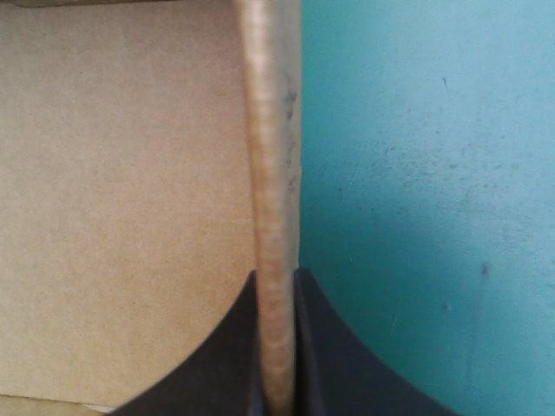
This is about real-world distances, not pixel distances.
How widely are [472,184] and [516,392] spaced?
0.141 metres

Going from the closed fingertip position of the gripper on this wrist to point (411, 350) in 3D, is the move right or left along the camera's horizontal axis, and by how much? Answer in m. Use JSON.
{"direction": "right", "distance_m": 0.096}

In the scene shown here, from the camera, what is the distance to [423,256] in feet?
1.047

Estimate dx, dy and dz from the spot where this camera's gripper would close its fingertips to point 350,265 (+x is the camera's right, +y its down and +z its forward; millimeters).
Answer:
(58, 30, 218)

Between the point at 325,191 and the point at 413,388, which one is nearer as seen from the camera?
the point at 413,388

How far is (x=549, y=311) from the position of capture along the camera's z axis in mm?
282

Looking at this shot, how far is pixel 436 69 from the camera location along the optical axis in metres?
0.341

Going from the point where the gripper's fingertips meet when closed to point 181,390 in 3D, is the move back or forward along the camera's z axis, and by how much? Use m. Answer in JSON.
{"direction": "back", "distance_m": 0.057}

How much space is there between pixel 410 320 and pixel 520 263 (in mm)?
85

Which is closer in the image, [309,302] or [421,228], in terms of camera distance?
[309,302]

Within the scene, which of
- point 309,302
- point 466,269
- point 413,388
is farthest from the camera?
point 466,269

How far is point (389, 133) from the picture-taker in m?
0.346

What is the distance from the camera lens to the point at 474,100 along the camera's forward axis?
12.78 inches

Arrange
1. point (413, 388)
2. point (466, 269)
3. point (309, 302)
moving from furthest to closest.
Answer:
point (466, 269) > point (309, 302) > point (413, 388)

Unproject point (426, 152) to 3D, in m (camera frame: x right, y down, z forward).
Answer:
(0.116, -0.028, 0.332)

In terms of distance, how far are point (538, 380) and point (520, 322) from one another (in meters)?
0.036

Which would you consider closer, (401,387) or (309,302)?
(401,387)

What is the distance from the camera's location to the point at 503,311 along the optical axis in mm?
292

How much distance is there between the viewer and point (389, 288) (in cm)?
32.5

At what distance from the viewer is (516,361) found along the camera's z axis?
0.932 feet

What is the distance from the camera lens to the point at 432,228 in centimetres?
32.1

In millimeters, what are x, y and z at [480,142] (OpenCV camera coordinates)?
(150, -33, 318)

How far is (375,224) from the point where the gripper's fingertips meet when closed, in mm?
229

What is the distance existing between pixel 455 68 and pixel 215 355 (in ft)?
1.059

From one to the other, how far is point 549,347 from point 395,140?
175 mm

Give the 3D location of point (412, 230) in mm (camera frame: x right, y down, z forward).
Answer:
(103, 33, 326)

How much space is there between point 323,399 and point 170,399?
22 millimetres
